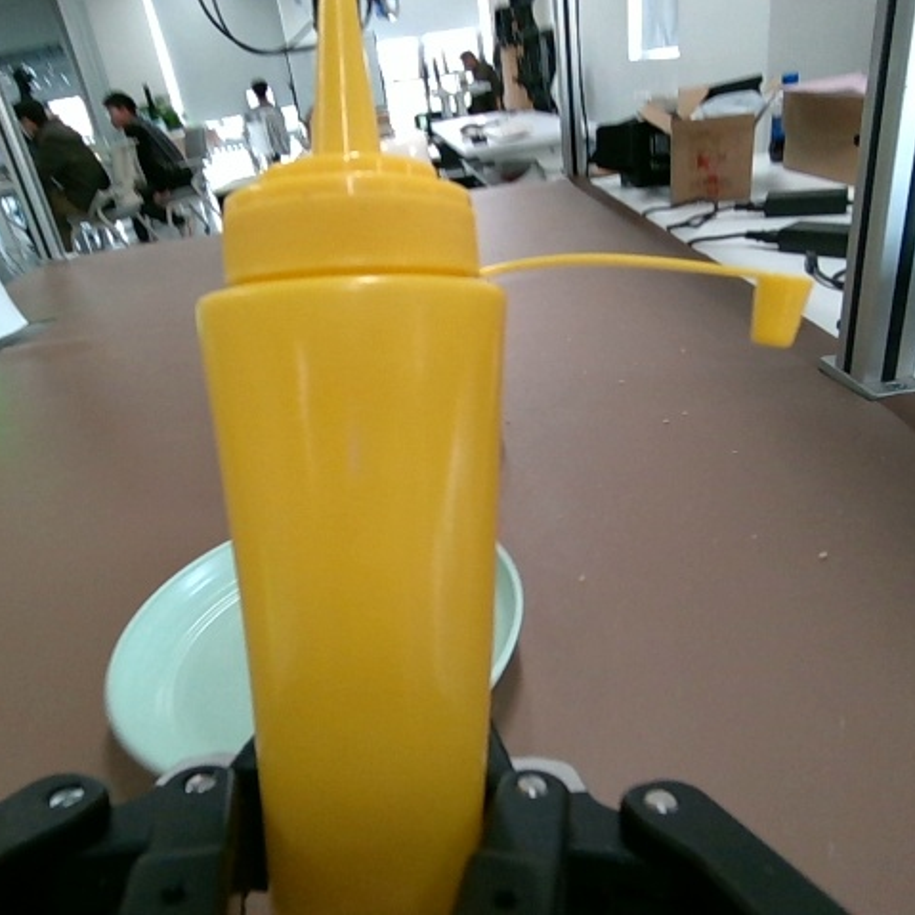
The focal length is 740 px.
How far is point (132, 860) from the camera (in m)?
0.104
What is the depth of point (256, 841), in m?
0.104
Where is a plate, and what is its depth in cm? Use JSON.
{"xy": [176, 675], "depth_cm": 35.8}
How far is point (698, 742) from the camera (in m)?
0.292
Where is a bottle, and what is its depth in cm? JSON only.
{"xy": [350, 340], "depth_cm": 8.0}
